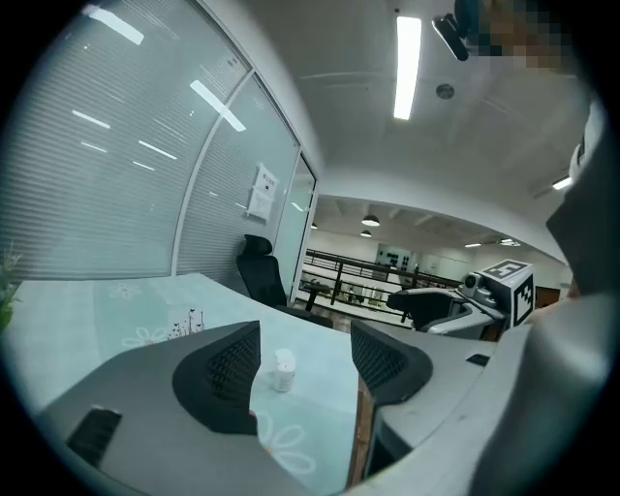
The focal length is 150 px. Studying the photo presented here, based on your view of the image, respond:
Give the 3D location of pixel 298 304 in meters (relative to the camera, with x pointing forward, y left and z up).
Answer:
(2.757, 0.219, -1.120)

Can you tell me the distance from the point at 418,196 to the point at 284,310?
2.93 meters

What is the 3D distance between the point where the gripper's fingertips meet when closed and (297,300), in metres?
2.96

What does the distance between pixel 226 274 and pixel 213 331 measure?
1203 millimetres

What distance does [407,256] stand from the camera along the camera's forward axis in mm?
3764

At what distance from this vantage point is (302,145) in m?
1.76

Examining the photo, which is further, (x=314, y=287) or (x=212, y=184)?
(x=314, y=287)

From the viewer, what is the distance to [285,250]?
2.09 m

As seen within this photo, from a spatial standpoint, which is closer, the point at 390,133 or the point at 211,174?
the point at 211,174

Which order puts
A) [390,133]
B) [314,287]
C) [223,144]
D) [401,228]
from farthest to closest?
[401,228], [390,133], [314,287], [223,144]

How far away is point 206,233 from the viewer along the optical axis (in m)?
0.87

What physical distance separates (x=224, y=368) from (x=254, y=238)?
1.23m

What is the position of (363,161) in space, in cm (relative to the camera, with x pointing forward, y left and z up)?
(259.7, -108.2, 174.8)

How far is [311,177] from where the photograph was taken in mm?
2481

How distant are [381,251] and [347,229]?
3.864 ft

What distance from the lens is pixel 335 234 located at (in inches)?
168.40

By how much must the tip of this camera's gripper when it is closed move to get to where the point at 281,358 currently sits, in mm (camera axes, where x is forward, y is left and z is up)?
(169, 72, -197)

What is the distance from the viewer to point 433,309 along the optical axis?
171 mm

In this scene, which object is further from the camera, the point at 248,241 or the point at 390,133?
the point at 390,133

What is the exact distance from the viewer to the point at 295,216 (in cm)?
221.7

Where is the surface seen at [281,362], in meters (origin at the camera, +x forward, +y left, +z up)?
(0.267, 0.062, -0.251)

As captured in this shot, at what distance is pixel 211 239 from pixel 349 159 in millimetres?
2911

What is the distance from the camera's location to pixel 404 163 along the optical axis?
2360 millimetres

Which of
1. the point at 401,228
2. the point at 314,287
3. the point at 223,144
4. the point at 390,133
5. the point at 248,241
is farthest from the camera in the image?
the point at 401,228

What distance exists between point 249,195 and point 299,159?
118.9cm

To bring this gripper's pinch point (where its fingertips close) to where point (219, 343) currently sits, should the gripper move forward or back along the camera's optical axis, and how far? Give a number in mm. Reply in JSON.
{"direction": "back", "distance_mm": 38}

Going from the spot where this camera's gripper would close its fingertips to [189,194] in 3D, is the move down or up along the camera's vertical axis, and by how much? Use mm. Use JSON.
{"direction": "up", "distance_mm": 365}
